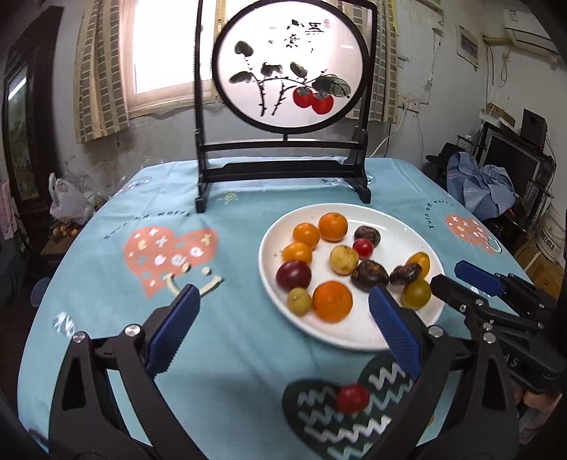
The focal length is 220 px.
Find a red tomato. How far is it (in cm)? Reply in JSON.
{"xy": [353, 398], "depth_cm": 13.3}
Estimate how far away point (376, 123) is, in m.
0.989
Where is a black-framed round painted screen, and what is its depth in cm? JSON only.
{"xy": [284, 71], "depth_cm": 33.5}
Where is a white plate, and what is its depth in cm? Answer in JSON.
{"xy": [390, 226], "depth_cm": 33.9}
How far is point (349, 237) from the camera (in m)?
0.335
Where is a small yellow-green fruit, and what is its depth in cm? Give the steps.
Pixel: (298, 301)
Opposite edges: (289, 291), (308, 311)
Size in the image = √((308 − 289)² + (311 − 291)²) = 28 px
True size ≈ 2.8 cm
Distance = focal length × true size ÷ size in the image = 220 × 2.8 ÷ 28 = 22.0 cm
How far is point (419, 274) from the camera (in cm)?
21.8
